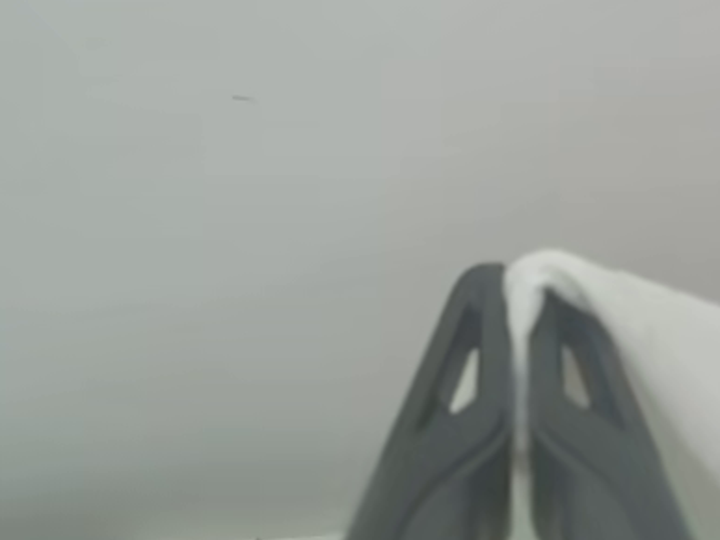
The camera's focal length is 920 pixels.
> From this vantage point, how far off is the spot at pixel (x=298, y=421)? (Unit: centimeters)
61.6 cm
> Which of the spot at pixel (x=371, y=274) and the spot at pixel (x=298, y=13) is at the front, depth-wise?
the spot at pixel (x=298, y=13)
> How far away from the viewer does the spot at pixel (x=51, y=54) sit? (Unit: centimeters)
48.2 cm
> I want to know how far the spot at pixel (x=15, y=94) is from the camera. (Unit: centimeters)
49.8 cm
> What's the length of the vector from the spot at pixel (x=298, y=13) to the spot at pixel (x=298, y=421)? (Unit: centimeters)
27.7 cm
